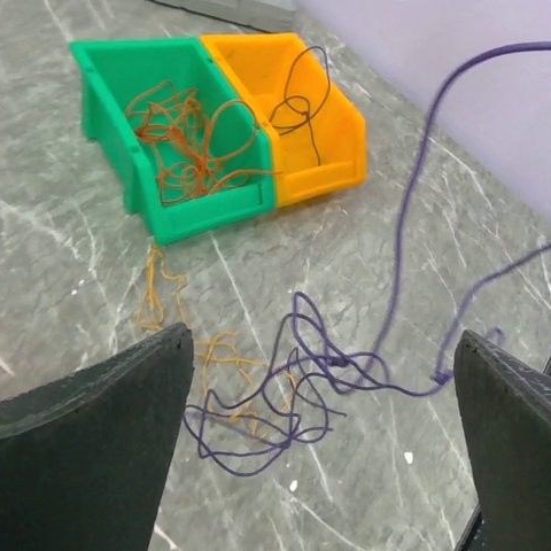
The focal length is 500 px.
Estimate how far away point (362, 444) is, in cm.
41.6
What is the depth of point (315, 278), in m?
0.487
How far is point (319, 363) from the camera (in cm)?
44.0
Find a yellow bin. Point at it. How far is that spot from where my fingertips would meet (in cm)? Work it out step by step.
Where the fingertips would meet: at (323, 336), depth ≈ 14.9 cm
Yellow bin: at (272, 69), depth ≈ 55.9 cm
Forward = object depth − fingertip depth = 55.9 − 14.9 = 41.0 cm
Right of the fingertips ≈ -7.5 cm
Down from the fingertips ≈ -25.4 cm
Distance = √(forward² + right² + down²) = √(41.0² + (-7.5)² + (-25.4)²) = 48.8 cm
